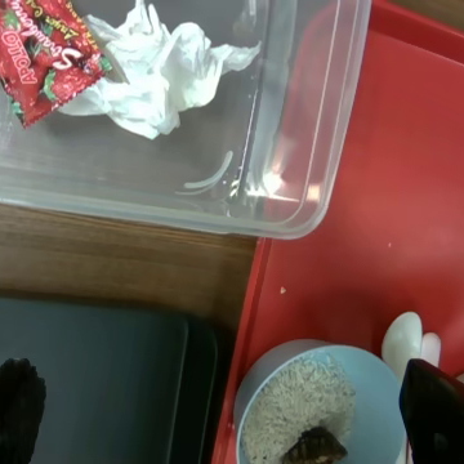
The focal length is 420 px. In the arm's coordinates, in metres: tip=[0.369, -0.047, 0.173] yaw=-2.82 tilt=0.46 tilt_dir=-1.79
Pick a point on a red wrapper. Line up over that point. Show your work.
Red wrapper: pixel (36, 39)
Spot straight below the gripper: (151, 265)
Gap right in the image ≈ -0.062 m
Gap up in the image ≈ 0.124 m
Image right, in the arm's axes = (cos(yaw), sin(yaw)) = (cos(-2.82), sin(-2.82)) = (-0.949, -0.316)
Image up, in the arm's axes = (-sin(yaw), cos(yaw)) = (0.316, -0.949)
Move = gap right × image right + gap up × image up = -0.062 × (-0.949, -0.316) + 0.124 × (0.316, -0.949) = (0.098, -0.098) m
Target = tip + move = (0.369, -0.047) + (0.098, -0.098) = (0.467, -0.145) m
Distance to move = √(0.098² + (-0.098)²) = 0.139 m
Lined up before the move (within 0.02 m)? 0.139 ≥ 0.02, so no
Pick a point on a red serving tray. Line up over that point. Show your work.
Red serving tray: pixel (455, 237)
Spot straight below the gripper: (151, 265)
Gap right in the image ≈ 0.237 m
Gap up in the image ≈ 0.016 m
Image right, in the arm's axes = (cos(yaw), sin(yaw)) = (cos(-2.82), sin(-2.82)) = (-0.949, -0.316)
Image up, in the arm's axes = (-sin(yaw), cos(yaw)) = (0.316, -0.949)
Move = gap right × image right + gap up × image up = 0.237 × (-0.949, -0.316) + 0.016 × (0.316, -0.949) = (-0.220, -0.090) m
Target = tip + move = (0.369, -0.047) + (-0.220, -0.090) = (0.149, -0.137) m
Distance to move = √((-0.220)² + (-0.090)²) = 0.238 m
Lined up before the move (within 0.02 m)? 0.238 ≥ 0.02, so no
